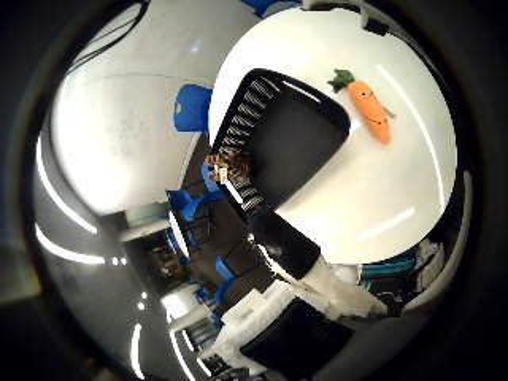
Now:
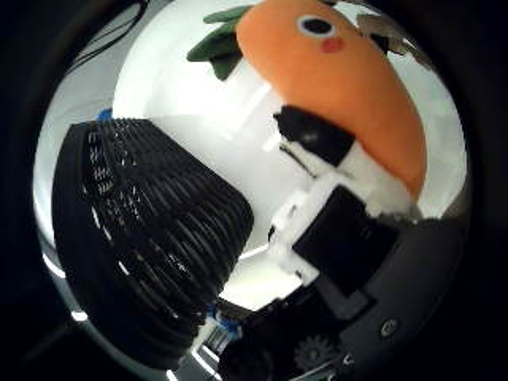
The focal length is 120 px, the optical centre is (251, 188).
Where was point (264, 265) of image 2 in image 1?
[339, 172]
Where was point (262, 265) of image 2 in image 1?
[338, 172]
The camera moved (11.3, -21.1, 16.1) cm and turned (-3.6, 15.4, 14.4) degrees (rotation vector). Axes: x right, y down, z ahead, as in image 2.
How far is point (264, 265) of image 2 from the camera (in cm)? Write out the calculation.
In image 1: (339, 172)
Lens distortion: too large to triangulate
Depth by eye ≈ 14.7 cm
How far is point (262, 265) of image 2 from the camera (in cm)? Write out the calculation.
In image 1: (338, 172)
Lens distortion: too large to triangulate
Depth by eye ≈ 14.8 cm
